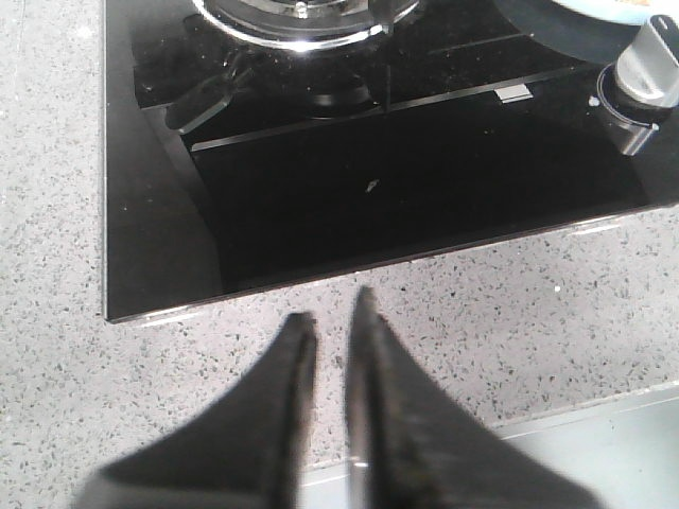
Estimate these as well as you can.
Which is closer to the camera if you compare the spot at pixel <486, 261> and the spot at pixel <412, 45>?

The spot at pixel <486, 261> is nearer.

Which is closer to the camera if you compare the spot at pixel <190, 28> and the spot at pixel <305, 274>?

The spot at pixel <305, 274> is nearer.

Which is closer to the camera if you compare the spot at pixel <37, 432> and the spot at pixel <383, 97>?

The spot at pixel <37, 432> is nearer.

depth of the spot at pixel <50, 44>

The depth is 14.2 inches.

